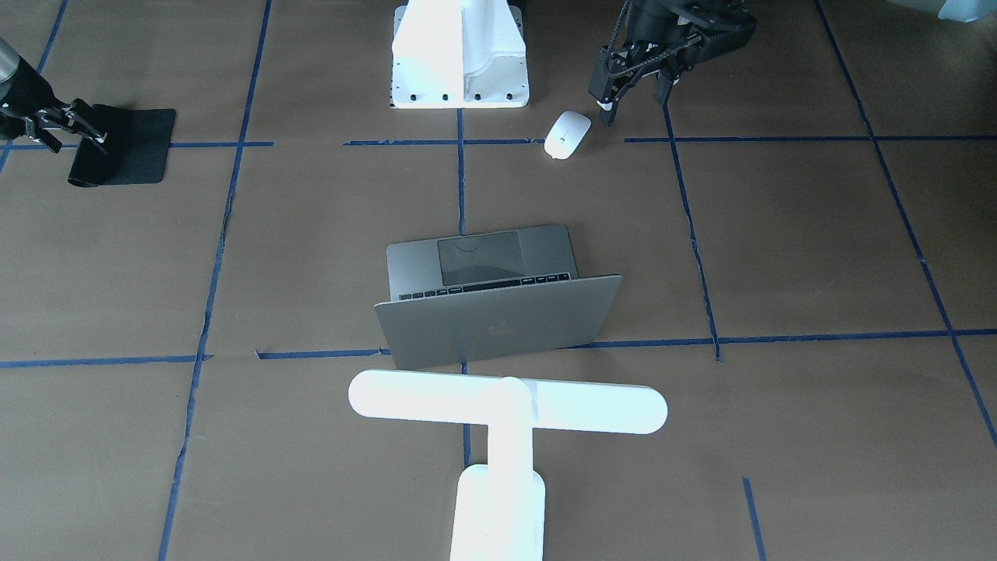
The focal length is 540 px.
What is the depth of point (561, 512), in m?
0.75
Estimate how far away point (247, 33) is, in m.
1.08
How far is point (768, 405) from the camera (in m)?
0.82
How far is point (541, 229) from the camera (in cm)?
92.0
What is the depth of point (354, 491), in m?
0.75
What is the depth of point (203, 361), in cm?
81.4
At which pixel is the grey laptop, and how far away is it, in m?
(458, 299), 0.648 m
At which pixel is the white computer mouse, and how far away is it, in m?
(567, 132), 0.986 m
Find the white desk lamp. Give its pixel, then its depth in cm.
(499, 510), 42.3 cm
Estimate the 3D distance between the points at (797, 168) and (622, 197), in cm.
34.6
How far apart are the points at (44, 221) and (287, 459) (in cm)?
58.8
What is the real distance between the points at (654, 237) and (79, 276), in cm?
94.2
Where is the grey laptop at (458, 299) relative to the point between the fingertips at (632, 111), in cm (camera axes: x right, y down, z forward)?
-22.3, 24.4, -5.3
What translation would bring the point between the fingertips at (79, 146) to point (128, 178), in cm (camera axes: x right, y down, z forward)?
5.3, 4.5, 3.9
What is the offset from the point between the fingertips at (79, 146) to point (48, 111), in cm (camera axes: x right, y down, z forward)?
2.2, -2.9, -8.8
